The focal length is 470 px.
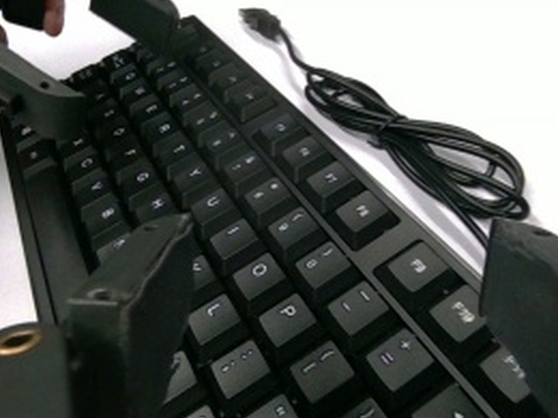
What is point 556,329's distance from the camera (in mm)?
73

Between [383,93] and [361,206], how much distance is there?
0.095 metres

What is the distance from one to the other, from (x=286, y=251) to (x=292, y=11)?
0.667ft

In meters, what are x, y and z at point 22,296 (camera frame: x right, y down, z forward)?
(-0.105, 0.036, 0.193)

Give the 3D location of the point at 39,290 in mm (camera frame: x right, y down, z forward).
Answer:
(-89, 30, 176)

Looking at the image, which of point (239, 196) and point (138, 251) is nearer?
point (138, 251)

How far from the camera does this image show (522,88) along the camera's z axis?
0.696 ft

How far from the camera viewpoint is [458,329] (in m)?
0.125

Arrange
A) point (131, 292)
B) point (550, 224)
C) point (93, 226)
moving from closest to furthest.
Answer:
1. point (131, 292)
2. point (550, 224)
3. point (93, 226)

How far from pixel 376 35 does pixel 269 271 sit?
0.174 metres

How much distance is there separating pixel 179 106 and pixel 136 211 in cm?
6.3

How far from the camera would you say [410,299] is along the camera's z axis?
135mm

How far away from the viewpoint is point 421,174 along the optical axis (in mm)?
185

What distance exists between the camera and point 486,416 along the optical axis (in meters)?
0.112

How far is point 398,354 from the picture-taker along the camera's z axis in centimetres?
12.5

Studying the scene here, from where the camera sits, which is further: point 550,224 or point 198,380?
point 550,224

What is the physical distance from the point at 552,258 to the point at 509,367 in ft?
0.171

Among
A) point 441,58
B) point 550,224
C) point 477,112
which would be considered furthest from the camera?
point 441,58

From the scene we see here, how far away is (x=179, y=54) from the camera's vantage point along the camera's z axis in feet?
0.847

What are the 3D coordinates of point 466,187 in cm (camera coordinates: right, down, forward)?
(7.4, -0.9, 18.2)

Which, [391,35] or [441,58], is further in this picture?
[391,35]

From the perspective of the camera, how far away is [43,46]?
1.102ft

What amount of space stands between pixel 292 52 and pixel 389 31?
60 mm
